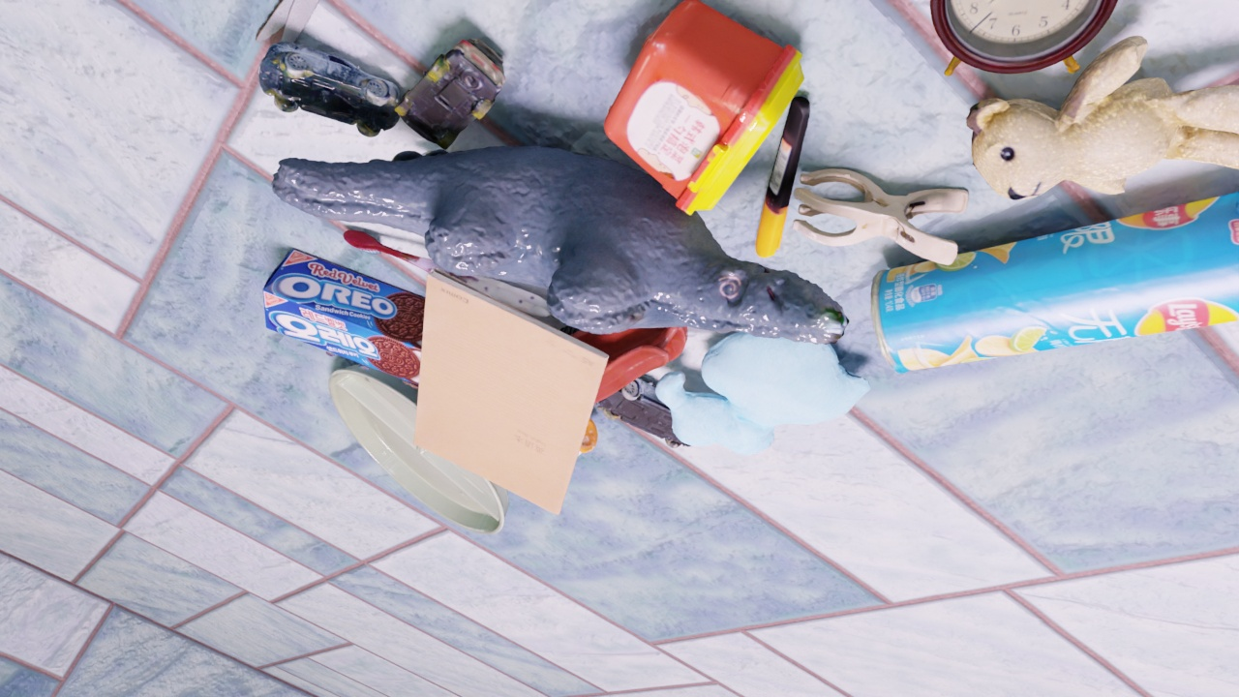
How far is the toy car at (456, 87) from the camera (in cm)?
55.8
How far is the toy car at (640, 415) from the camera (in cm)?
77.3
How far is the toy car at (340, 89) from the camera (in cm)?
58.1
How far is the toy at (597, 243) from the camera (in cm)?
55.0
